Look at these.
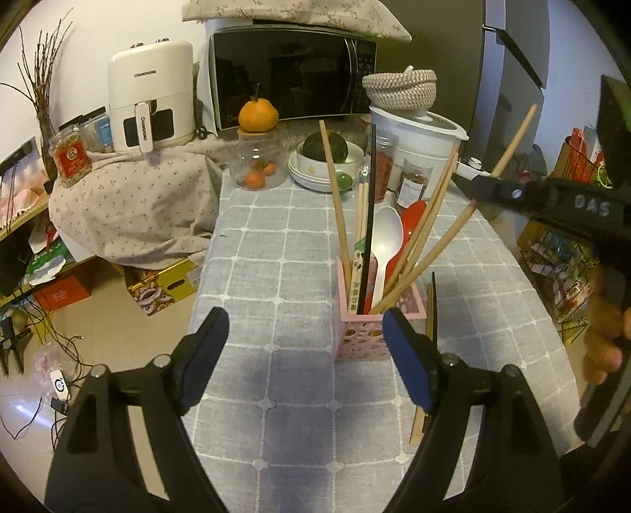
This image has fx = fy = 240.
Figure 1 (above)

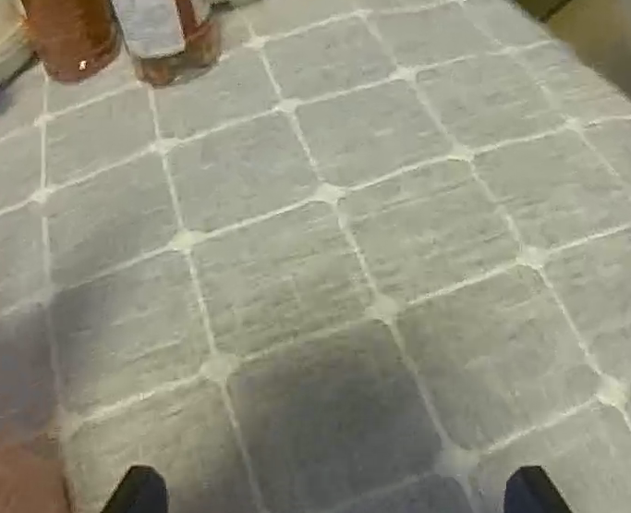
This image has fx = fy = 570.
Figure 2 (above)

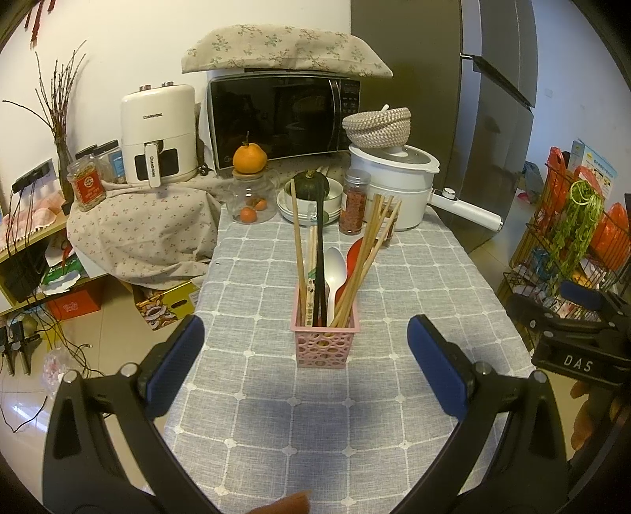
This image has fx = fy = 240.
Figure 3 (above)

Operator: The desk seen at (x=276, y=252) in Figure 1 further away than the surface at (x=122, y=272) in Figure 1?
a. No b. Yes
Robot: a. No
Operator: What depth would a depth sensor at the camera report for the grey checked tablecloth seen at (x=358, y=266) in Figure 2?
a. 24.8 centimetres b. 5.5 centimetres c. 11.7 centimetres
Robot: a. 24.8 centimetres
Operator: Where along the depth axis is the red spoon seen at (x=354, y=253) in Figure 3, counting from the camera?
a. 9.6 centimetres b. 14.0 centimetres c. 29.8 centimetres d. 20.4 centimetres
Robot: c. 29.8 centimetres
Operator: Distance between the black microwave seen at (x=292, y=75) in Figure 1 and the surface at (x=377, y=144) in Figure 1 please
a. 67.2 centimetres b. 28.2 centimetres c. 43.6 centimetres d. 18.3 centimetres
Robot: b. 28.2 centimetres
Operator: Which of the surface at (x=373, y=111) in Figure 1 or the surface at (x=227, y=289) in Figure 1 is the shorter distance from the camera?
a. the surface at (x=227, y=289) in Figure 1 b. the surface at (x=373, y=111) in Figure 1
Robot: a. the surface at (x=227, y=289) in Figure 1
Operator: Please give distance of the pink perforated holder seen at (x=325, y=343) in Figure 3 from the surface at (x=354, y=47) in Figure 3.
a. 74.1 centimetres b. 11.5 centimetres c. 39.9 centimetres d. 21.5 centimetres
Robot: a. 74.1 centimetres
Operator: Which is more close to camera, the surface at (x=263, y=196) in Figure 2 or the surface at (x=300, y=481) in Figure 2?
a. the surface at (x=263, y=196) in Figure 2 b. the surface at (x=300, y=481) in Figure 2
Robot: b. the surface at (x=300, y=481) in Figure 2
